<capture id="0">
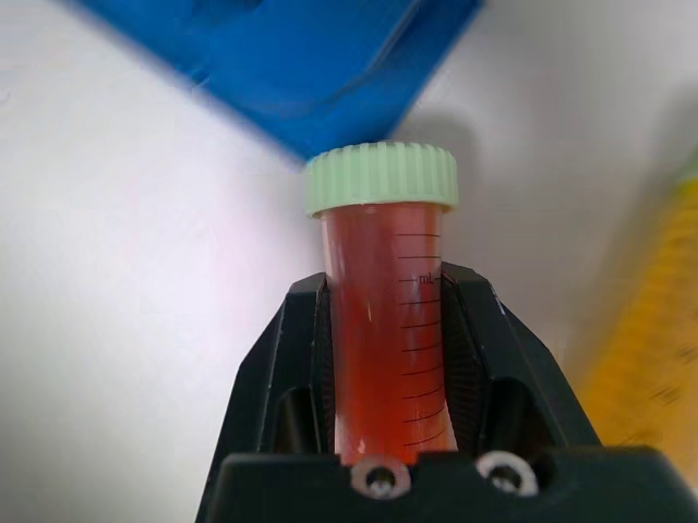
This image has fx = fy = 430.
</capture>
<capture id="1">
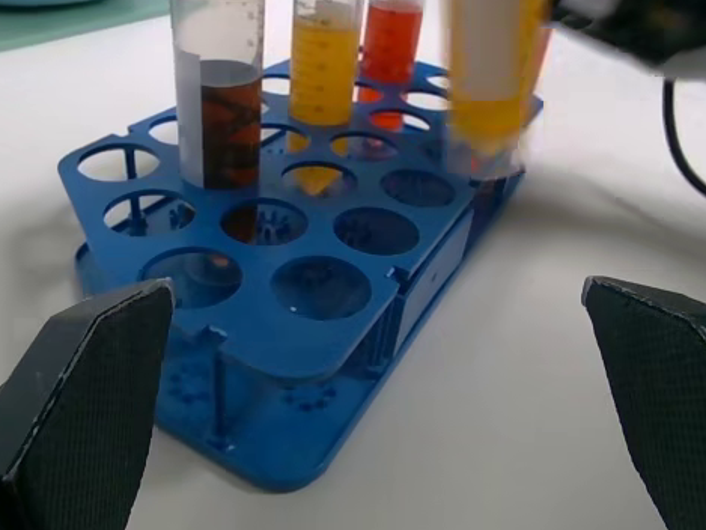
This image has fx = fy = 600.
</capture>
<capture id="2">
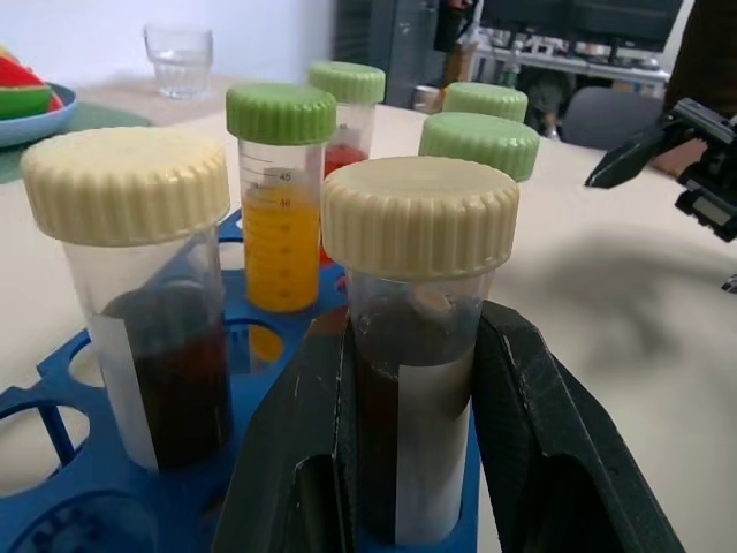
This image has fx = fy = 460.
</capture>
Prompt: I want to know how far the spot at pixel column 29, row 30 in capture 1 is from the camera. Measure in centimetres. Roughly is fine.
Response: 45

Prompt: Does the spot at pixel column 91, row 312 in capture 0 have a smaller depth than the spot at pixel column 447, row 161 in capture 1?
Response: Yes

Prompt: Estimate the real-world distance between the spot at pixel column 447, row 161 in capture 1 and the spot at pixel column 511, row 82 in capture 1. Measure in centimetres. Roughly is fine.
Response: 5

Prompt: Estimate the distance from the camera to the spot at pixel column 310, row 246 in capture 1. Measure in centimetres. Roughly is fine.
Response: 18

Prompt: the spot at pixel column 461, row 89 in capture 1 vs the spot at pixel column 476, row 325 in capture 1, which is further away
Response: spot at pixel column 476, row 325 in capture 1

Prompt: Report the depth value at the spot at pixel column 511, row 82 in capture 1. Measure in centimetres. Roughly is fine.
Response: 19

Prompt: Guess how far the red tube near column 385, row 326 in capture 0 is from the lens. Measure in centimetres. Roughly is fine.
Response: 8

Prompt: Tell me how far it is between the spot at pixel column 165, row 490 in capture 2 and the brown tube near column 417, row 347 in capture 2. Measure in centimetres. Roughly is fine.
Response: 7

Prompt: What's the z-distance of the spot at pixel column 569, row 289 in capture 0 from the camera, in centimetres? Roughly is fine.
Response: 11

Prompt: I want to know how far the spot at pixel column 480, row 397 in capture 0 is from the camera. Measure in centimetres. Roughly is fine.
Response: 7

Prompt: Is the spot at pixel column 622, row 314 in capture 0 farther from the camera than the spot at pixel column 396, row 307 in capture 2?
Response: Yes

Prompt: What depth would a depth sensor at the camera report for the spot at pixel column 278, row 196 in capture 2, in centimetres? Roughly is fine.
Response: 15

